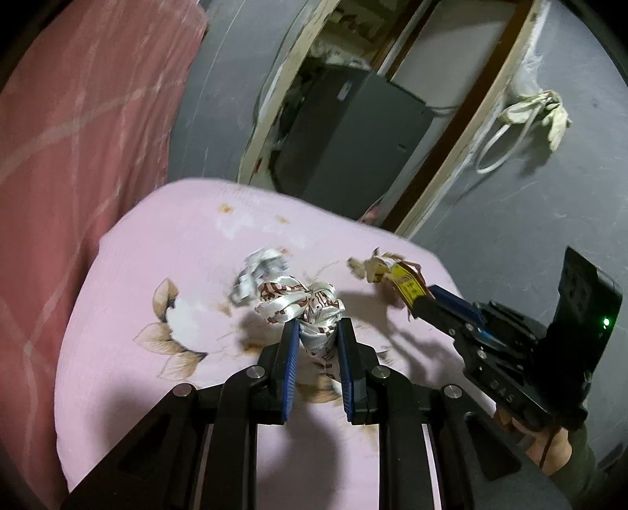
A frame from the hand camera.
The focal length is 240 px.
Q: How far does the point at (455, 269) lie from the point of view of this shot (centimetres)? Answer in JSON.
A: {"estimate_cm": 89}
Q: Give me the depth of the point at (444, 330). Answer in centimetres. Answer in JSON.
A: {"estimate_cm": 15}
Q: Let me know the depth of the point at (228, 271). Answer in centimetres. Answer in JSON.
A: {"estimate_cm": 18}
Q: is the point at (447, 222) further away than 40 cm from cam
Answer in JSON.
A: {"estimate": true}
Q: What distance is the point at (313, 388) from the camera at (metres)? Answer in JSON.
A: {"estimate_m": 0.14}
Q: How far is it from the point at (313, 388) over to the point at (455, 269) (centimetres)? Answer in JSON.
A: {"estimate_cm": 95}
